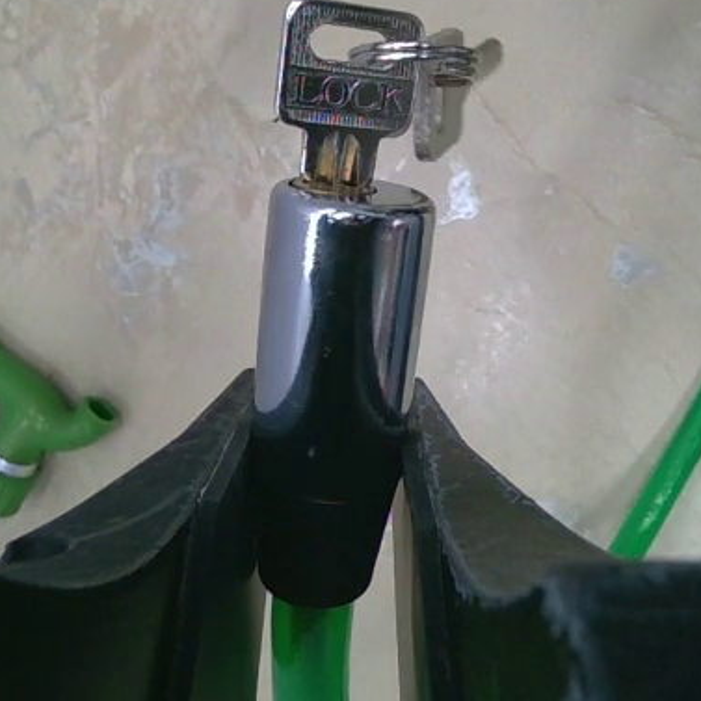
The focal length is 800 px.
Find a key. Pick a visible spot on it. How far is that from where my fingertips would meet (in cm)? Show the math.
Where the fingertips would meet: at (335, 393), depth ≈ 14.8 cm
Key: at (346, 101), depth ≈ 9.8 cm
Forward = object depth - fingertip depth = 9.8 - 14.8 = -5.0 cm
Right of the fingertips ≈ 0.4 cm
Down from the fingertips ≈ -4.4 cm
Straight-line distance = √(forward² + right² + down²) = √((-5.0)² + 0.4² + (-4.4)²) = 6.7 cm
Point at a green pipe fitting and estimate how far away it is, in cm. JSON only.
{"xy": [39, 426], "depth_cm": 37.0}
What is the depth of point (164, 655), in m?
0.065
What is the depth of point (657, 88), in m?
0.292
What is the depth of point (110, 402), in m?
0.385
